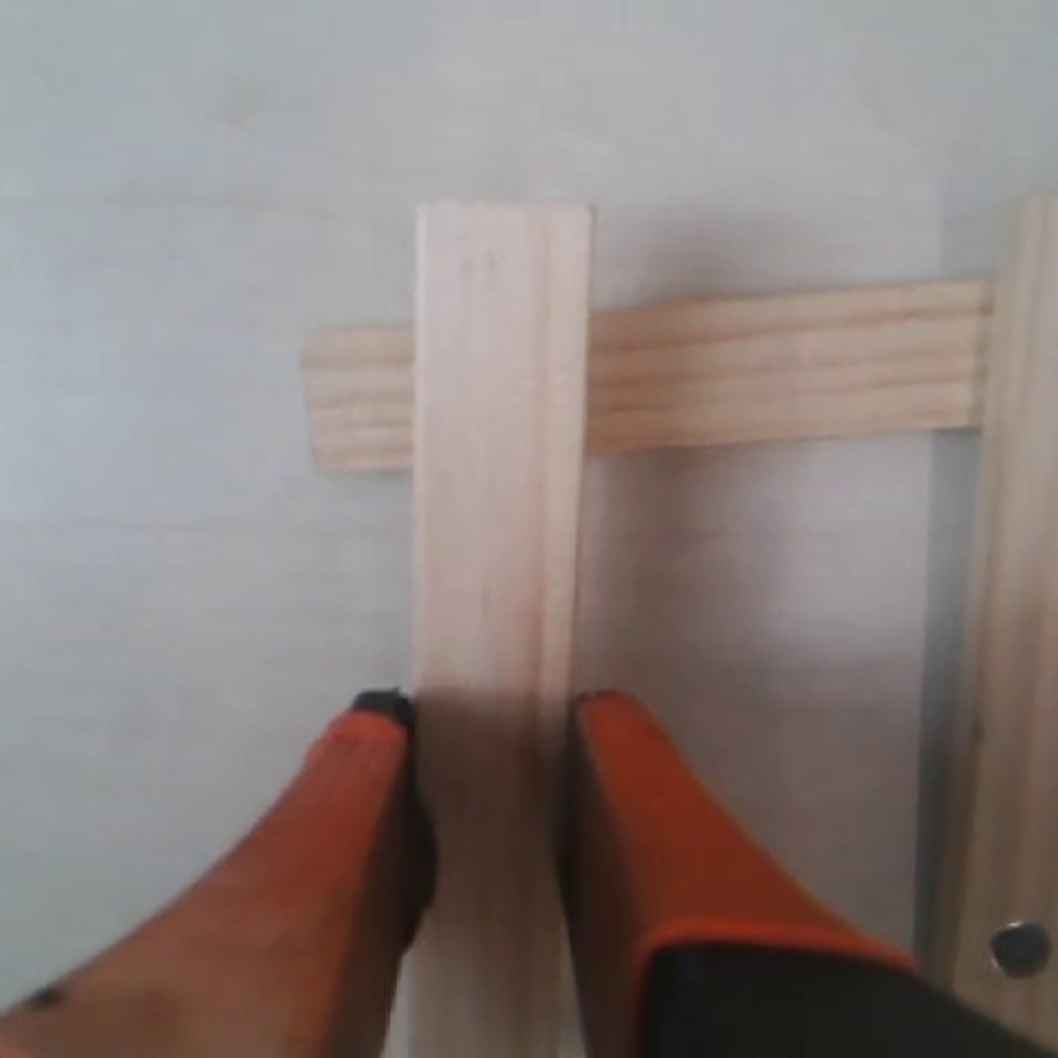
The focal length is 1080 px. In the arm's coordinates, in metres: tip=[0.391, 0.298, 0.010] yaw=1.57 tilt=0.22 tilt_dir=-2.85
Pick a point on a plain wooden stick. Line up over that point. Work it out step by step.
Plain wooden stick: at (499, 444)
Going straight down, the gripper lands at: (497, 771)
Error right in the picture: about 0.000 m
Error up in the picture: about 0.037 m
Picture right, in the arm's axes = (cos(yaw), sin(yaw)) = (cos(1.57), sin(1.57)) = (0.001, 1.000)
Picture up, in the arm's axes = (-sin(yaw), cos(yaw)) = (-1.000, 0.001)
Move = error right * picture right + error up * picture up = 0.000 * (0.001, 1.000) + 0.037 * (-1.000, 0.001) = (-0.037, 0.000) m
Target = tip + move = (0.391, 0.298) + (-0.037, 0.000) = (0.354, 0.298) m
Distance to move = sqrt((-0.037)^2 + 0.000^2) = 0.037 m
Already lined up (within 0.02 m)? 0.037 >= 0.02, so no
